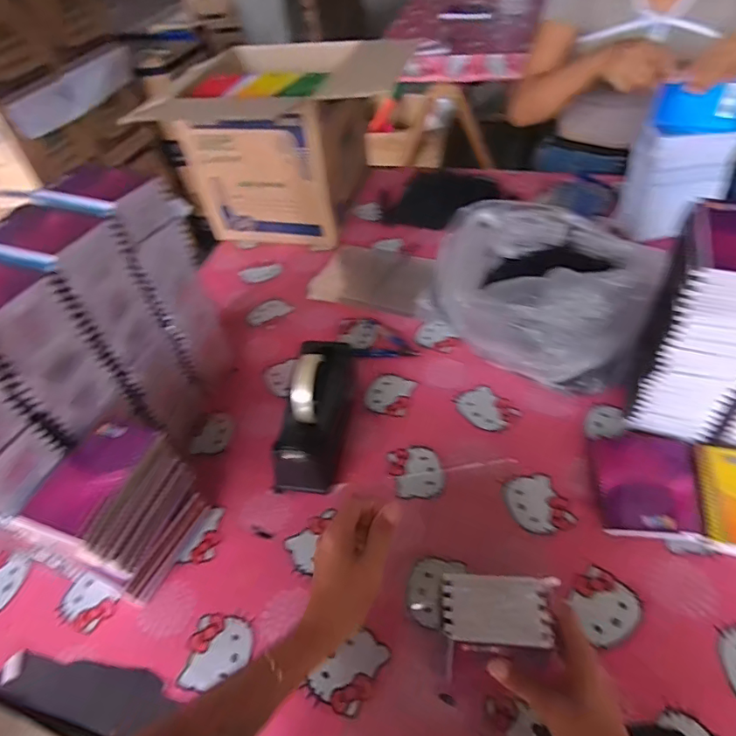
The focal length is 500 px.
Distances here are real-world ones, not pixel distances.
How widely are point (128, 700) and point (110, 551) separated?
26.7 cm

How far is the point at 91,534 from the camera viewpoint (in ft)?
1.639

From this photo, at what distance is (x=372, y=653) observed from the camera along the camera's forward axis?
54.2 cm

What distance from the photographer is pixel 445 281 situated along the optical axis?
81.1 cm

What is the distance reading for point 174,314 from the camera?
0.706m

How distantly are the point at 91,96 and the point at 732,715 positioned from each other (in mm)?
2453

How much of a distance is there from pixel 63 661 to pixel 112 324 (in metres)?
0.385

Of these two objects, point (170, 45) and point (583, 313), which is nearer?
point (583, 313)

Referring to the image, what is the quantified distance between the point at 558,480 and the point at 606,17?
97.0 centimetres

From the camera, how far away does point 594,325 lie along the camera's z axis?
669 millimetres

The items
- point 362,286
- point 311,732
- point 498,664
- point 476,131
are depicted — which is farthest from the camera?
point 476,131

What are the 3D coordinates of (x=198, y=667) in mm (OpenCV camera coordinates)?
(-187, 331, 554)

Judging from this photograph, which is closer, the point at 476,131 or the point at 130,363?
the point at 130,363

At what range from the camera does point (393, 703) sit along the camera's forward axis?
510mm

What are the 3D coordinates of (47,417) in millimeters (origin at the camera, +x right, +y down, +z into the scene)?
(-346, 53, 540)

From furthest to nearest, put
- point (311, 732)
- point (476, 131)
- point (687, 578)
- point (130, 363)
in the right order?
1. point (476, 131)
2. point (130, 363)
3. point (687, 578)
4. point (311, 732)

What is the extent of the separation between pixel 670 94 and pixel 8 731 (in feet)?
7.185

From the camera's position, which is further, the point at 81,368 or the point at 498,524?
the point at 498,524

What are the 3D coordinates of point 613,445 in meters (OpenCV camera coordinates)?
(0.327, 0.103, 0.668)

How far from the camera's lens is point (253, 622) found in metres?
0.584

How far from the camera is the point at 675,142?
86.1cm

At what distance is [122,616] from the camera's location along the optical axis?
1.956ft

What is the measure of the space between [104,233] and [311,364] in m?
0.287
